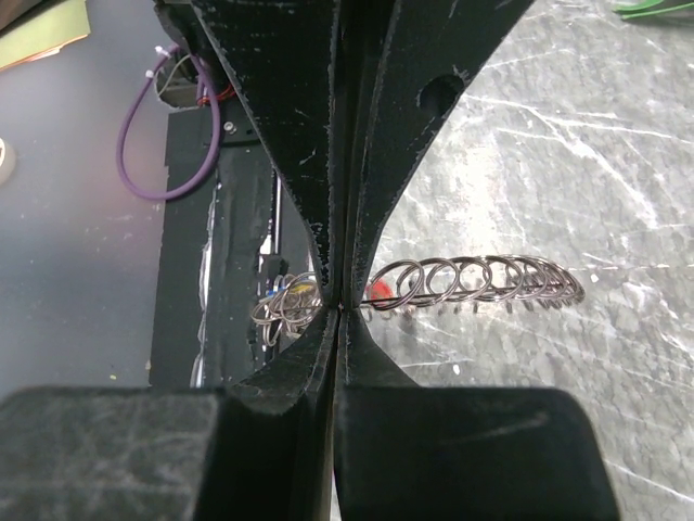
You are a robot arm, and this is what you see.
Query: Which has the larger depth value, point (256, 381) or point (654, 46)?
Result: point (654, 46)
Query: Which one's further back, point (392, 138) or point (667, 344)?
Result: point (667, 344)
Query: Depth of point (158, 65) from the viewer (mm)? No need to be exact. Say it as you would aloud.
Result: four hundred ninety-two millimetres
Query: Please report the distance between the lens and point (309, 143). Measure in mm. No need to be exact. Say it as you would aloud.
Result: eighty-one millimetres
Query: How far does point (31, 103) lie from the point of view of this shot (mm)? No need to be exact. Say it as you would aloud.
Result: five hundred nineteen millimetres
